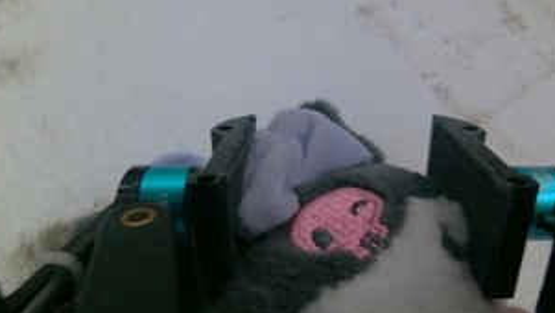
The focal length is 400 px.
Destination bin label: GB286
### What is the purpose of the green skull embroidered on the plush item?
The embroidered skull is pink rather than green, and it appears to be decorative.

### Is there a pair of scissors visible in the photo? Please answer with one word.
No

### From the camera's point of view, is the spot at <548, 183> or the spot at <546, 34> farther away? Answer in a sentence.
From the camera's viewpoint, the farther of the spot at <546, 34> and the spot at <548, 183> is the spot at <546, 34>.

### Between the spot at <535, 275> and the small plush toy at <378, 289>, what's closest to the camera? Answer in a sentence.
Between the spot at <535, 275> and the small plush toy at <378, 289>, the one that comes first in depth is the small plush toy at <378, 289>.

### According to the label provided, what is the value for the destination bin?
The value is GB286.

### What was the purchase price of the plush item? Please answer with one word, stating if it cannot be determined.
Unknown

